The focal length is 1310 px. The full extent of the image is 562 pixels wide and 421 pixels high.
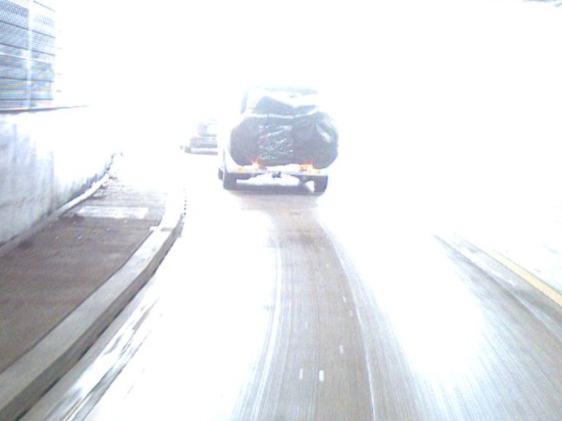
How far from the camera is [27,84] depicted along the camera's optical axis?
1392cm

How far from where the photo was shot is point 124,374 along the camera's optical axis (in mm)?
7721

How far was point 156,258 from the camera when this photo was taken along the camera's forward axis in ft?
41.2

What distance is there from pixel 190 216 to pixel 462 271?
6544 mm

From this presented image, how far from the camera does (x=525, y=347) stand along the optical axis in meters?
8.21

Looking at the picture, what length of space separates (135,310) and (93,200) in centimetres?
899

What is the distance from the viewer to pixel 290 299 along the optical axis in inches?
416

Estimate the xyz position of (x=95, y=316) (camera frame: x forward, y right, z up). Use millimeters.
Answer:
(9182, -1241, -680)

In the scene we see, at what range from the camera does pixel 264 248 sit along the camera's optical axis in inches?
558

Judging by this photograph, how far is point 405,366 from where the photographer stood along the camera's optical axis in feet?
25.5

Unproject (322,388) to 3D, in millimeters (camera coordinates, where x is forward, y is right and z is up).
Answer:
(7219, 229, -916)

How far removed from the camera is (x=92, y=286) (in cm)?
1060

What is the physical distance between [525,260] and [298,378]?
5940mm

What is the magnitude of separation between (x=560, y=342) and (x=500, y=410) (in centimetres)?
202

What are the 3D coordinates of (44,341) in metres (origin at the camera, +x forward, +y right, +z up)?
(8.25, -1.41, -0.75)

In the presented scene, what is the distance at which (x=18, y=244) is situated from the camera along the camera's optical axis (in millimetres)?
12794
